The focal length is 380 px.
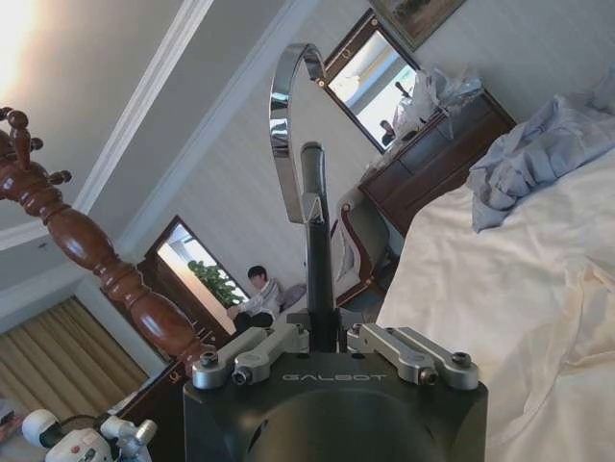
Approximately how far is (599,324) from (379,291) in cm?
267.5

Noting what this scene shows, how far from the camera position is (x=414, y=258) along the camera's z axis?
1121mm

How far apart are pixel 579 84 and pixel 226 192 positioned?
3.19 metres

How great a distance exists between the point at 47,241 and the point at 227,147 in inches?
74.80

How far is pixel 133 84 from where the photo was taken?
2782 mm

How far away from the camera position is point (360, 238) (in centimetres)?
295.1

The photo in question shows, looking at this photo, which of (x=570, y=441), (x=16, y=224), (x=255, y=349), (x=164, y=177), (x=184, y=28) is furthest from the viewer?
(x=164, y=177)

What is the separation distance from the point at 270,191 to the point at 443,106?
1.87 metres

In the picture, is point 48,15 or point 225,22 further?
point 225,22

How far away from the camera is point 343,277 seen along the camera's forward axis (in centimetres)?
308.3

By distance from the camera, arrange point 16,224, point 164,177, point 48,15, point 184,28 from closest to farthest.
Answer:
point 48,15
point 184,28
point 16,224
point 164,177

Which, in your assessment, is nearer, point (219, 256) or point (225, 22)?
point (225, 22)

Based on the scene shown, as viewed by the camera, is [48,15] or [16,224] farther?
[16,224]

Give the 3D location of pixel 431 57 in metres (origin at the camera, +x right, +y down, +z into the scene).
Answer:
(1.009, -1.385, 2.924)

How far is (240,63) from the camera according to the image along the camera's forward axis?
340.2cm

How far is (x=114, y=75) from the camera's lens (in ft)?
8.40

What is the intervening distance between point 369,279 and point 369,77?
1667 millimetres

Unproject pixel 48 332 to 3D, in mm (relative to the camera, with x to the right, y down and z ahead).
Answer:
(-2971, 1146, 4359)

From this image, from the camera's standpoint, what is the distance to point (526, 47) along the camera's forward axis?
2679 mm

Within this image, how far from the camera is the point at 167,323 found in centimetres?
73.3

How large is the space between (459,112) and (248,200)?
223.6 centimetres

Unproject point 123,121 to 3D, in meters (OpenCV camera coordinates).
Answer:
(-1.451, -0.910, 3.026)

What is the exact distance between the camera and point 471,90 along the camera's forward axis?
8.156 ft
